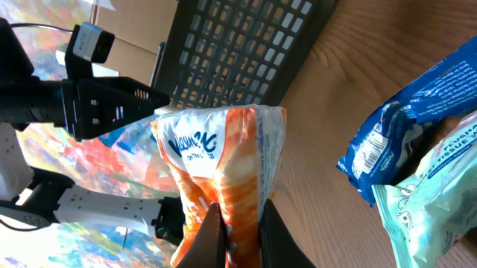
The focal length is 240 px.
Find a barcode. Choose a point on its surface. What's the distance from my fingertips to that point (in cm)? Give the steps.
Where the fingertips would meet: at (235, 221), depth ≈ 9.5 cm
Barcode: at (373, 146), depth ≈ 20.5 cm
Forward = object depth − fingertip depth = 20.5 − 9.5 = 11.0 cm
Right of the fingertips ≈ 11.7 cm
Down from the fingertips ≈ -2.4 cm
Straight-line distance = √(forward² + right² + down²) = √(11.0² + 11.7² + (-2.4)²) = 16.2 cm
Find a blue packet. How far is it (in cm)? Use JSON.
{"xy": [437, 97], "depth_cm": 17.2}
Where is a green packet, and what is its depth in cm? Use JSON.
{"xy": [428, 205], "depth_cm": 13.3}
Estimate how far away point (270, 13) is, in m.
0.454
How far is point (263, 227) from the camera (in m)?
0.073
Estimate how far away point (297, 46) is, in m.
0.488
